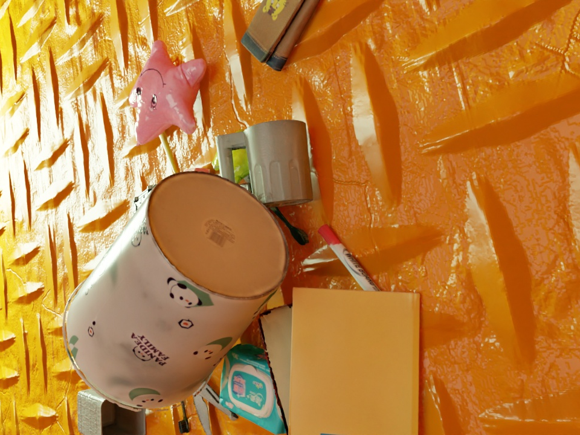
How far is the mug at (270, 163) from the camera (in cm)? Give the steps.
Edges: (219, 163), (310, 163)
Real size ≈ 12.0 cm
Apparent size = 310 − 219 = 91 px
Focal length ≈ 550 px
Distance = focal length × real size / apparent size = 550 × 12.0 / 91 = 72.5 cm
